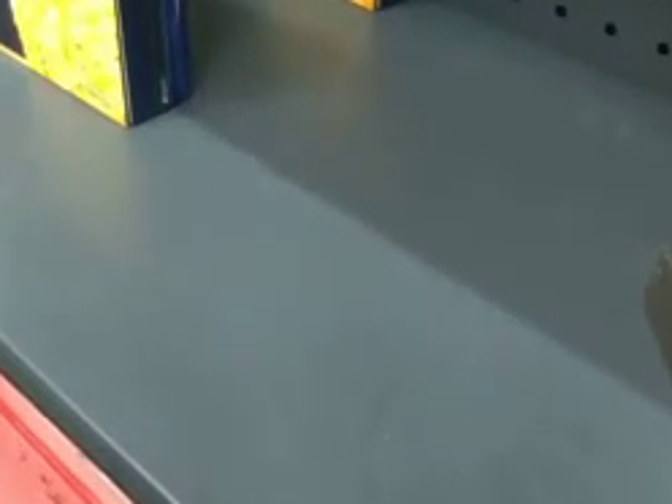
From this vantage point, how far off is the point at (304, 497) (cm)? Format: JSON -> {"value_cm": 24.1}
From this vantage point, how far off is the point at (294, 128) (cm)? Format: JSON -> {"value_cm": 37.3}
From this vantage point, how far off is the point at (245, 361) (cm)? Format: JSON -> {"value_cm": 27.5}
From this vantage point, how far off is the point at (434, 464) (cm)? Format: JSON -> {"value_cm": 25.3}
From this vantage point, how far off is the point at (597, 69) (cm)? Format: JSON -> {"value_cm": 42.5}
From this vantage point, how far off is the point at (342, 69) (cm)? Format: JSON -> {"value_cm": 41.1}
